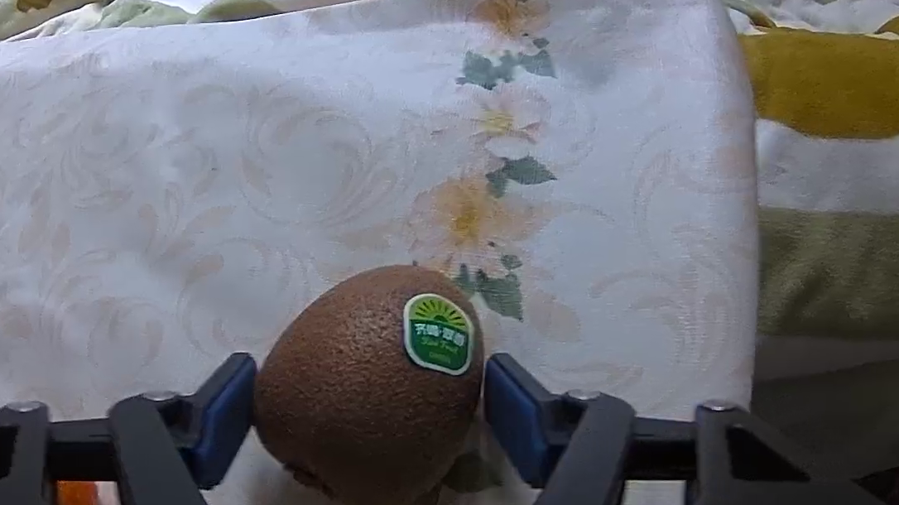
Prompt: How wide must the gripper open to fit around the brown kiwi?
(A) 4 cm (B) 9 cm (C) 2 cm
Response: (A)

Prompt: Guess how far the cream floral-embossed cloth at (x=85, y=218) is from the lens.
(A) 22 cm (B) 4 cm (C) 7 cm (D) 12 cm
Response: (A)

